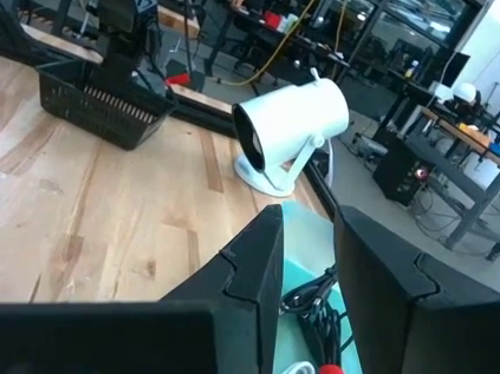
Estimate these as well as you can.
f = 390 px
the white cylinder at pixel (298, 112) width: 9.0 centimeters
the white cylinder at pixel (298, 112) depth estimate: 54.4 centimeters
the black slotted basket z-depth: 48.2 centimeters
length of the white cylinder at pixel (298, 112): 17.1 centimeters
